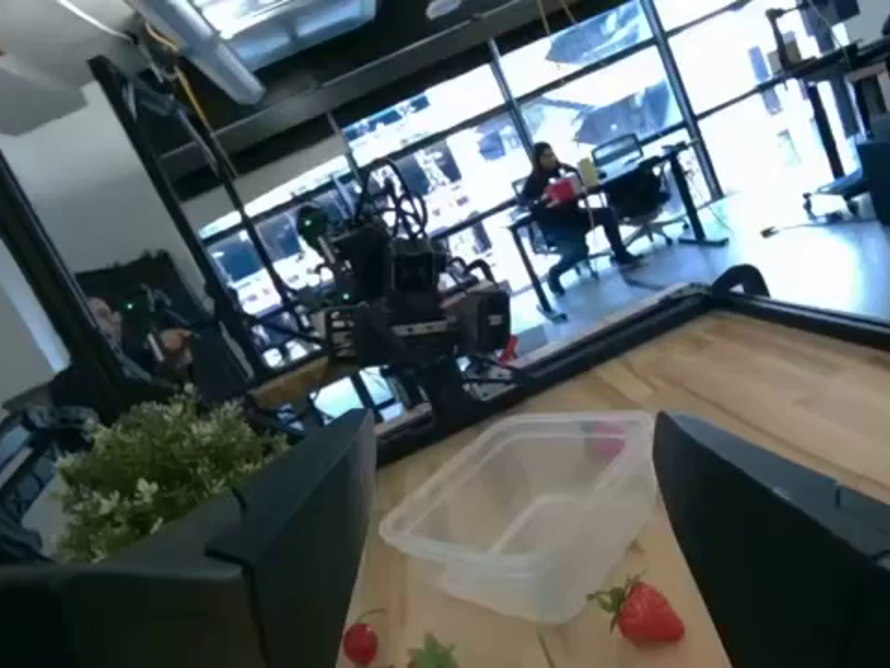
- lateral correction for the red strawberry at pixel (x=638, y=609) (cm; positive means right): 7.8
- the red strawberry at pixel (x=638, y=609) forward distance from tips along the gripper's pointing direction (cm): 16.1
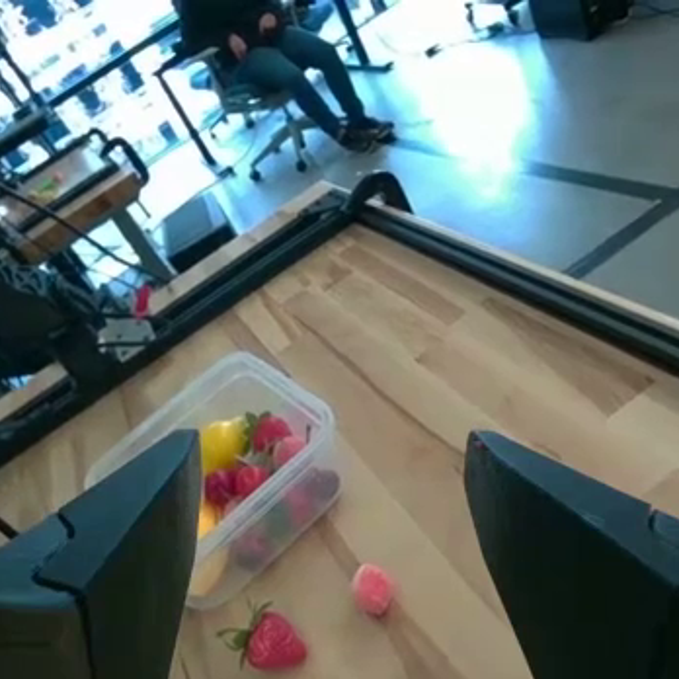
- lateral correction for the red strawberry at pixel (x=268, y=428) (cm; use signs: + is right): -2.7
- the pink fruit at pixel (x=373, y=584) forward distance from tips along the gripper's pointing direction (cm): 20.0
